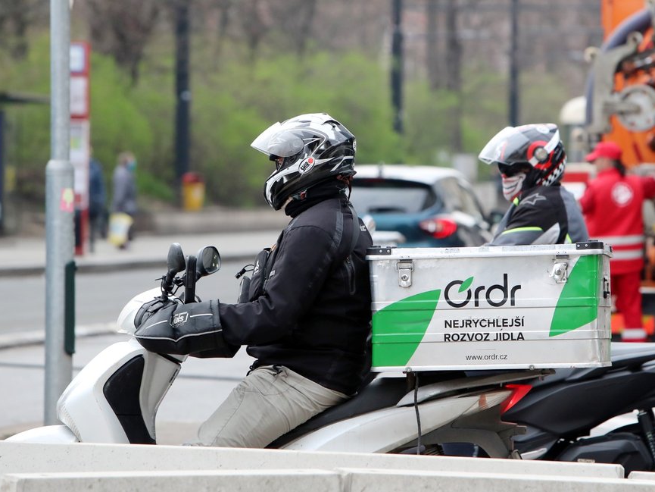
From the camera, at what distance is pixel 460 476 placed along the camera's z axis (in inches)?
261

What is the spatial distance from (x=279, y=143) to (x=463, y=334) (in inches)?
37.6

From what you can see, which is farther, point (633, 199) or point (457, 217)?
point (457, 217)

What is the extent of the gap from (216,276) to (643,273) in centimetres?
1788

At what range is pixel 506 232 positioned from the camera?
36.6 feet

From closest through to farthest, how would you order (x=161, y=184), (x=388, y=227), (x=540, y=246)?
(x=540, y=246), (x=388, y=227), (x=161, y=184)

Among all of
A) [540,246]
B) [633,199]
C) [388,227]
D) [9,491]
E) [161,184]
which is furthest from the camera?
[161,184]

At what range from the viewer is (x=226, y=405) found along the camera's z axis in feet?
27.1

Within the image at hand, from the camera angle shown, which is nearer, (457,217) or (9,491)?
(9,491)

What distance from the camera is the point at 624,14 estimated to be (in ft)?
71.4

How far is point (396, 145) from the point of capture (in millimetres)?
73507

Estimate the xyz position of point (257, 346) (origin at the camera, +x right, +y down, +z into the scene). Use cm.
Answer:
(-24, 35, 849)

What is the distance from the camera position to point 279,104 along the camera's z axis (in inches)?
2665

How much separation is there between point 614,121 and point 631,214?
1801 millimetres

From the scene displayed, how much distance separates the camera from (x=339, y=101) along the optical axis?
7381 centimetres

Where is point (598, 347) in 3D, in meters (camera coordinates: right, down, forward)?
(0.87, 0.33, 7.88)

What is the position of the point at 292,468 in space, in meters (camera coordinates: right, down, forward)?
(-0.10, 0.66, 7.25)

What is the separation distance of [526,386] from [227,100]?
2179 inches

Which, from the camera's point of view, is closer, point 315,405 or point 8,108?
point 315,405

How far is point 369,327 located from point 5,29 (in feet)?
154

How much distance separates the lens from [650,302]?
1990 cm

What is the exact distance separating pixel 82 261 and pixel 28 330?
1509 centimetres

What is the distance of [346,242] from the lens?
813 centimetres
